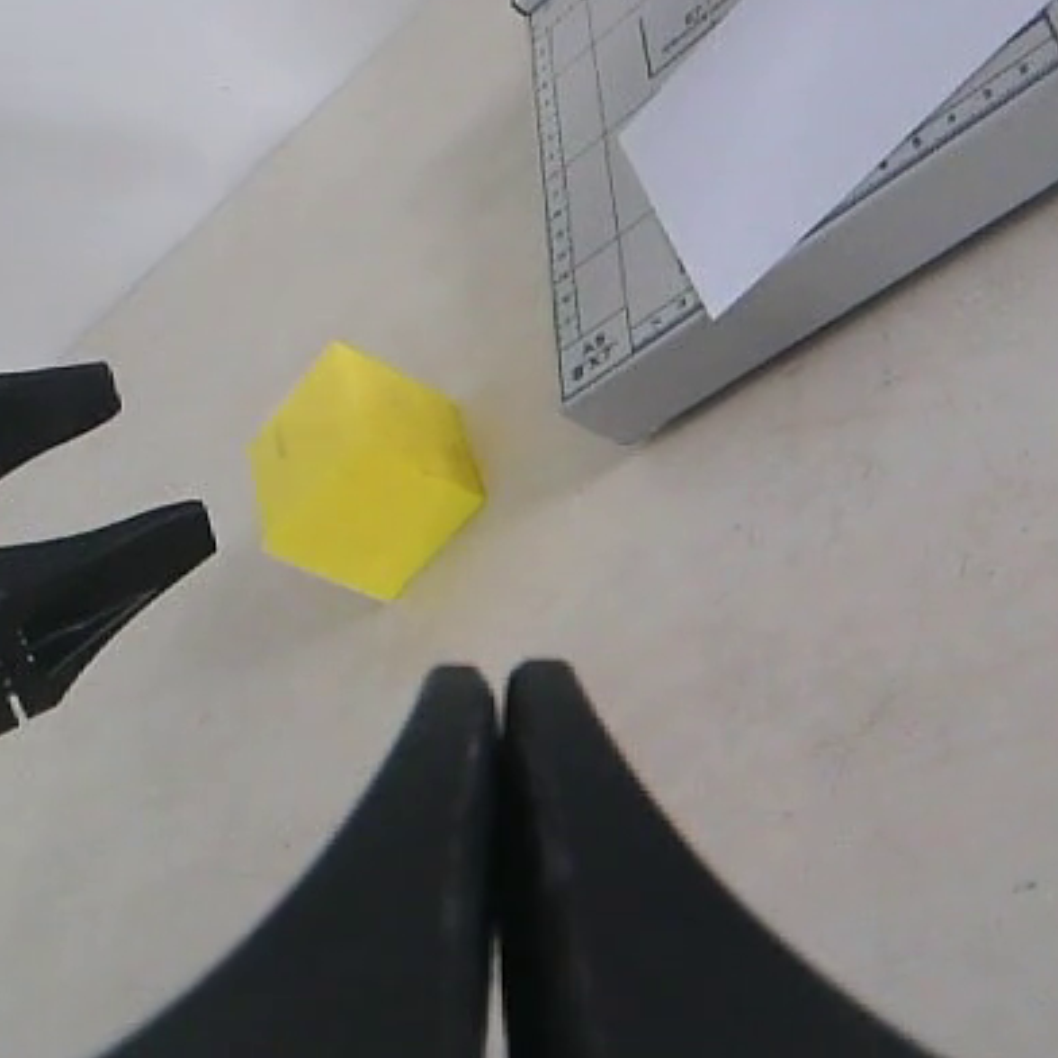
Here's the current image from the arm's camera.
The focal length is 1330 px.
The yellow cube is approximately 8.0 cm in width.
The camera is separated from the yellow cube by 46.5 cm.
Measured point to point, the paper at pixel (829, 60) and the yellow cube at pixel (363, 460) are 20.3 cm apart.
